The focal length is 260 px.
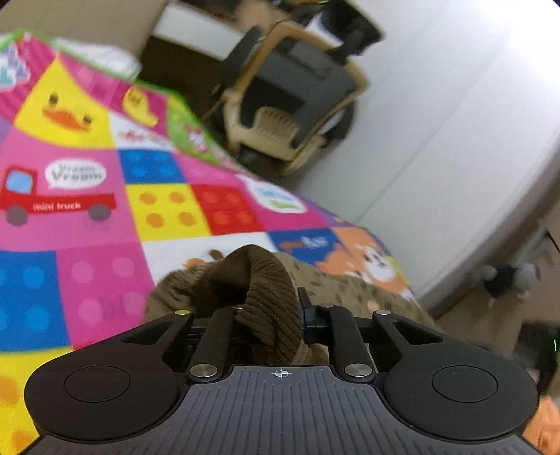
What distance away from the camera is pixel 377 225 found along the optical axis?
3.047 ft

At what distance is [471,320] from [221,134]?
1293mm

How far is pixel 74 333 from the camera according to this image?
14.6 cm

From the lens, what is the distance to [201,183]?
0.383 m

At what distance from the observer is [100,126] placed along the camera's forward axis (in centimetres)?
37.0

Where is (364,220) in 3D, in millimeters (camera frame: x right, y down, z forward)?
(317, -35, 978)

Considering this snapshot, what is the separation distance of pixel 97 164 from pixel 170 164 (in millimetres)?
119

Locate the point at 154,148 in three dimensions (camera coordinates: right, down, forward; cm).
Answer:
(-21.1, -13.4, 38.4)

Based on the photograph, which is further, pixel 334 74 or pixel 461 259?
pixel 334 74

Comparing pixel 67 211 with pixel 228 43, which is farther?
pixel 228 43

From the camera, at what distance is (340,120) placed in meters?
1.058

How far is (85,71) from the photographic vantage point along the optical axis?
0.351 m

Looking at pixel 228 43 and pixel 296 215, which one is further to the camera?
pixel 228 43

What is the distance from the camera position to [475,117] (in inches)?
25.09

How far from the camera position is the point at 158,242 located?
26.7 centimetres

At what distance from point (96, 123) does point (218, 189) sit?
0.926 ft

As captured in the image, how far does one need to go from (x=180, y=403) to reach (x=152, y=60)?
140.1 cm
